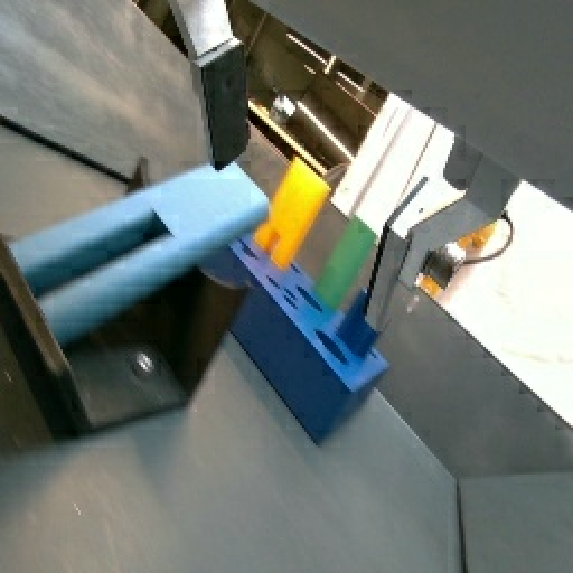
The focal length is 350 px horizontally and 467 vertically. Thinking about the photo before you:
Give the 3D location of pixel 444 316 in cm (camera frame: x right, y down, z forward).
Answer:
(26.9, 3.7, 56.8)

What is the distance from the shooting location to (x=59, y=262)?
18.5cm

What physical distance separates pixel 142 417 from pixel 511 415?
0.531 m

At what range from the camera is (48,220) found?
0.883 feet

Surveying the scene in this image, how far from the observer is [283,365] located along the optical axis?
12.91 inches

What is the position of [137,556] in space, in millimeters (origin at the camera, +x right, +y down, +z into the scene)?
(-58, 83, 142)

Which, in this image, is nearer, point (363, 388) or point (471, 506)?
point (363, 388)

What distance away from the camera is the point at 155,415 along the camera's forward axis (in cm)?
20.4

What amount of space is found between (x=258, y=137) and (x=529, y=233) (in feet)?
1.744

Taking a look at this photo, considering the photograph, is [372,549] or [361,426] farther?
[361,426]

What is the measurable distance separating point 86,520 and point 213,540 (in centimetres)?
6.1

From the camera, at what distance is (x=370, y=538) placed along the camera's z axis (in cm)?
26.4

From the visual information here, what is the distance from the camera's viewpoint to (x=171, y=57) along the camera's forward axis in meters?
0.556

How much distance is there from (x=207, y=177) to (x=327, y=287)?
275mm

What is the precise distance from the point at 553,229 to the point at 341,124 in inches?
99.73

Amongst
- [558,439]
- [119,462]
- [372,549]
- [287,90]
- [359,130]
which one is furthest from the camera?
[287,90]

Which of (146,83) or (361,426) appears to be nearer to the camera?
(361,426)

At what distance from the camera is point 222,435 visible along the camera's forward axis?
0.763 ft

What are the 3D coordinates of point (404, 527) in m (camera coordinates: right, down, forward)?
(0.112, 0.163, 0.313)

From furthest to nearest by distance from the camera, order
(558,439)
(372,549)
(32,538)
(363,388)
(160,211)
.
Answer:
(558,439) → (363,388) → (372,549) → (160,211) → (32,538)

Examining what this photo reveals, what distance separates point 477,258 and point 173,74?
574 mm

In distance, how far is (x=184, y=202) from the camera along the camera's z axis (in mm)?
229

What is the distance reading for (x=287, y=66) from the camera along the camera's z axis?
3.138m
